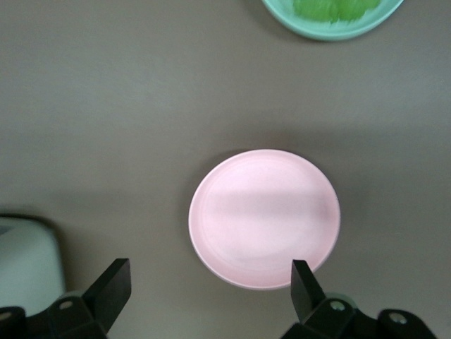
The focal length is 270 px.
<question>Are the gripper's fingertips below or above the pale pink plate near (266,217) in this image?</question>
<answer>below</answer>
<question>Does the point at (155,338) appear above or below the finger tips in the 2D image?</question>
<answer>below</answer>
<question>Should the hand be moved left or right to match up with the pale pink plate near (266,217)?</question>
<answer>right</answer>
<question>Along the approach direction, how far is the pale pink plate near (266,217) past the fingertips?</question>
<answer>approx. 8.5 inches</answer>
